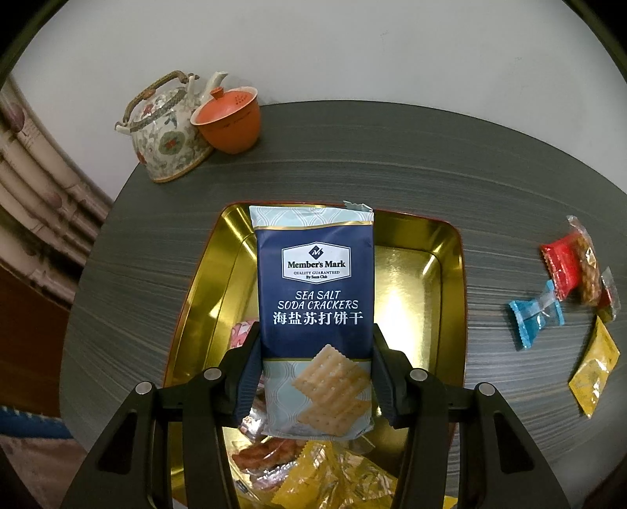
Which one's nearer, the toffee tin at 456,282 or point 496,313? The toffee tin at 456,282.
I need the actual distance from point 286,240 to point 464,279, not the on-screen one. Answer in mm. About 105 millimeters.
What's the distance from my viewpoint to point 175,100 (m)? About 0.216 meters.
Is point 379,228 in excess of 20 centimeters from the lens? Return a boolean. False
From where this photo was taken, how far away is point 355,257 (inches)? About 4.0 inches.
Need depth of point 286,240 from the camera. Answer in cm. About 10.4 centimeters.
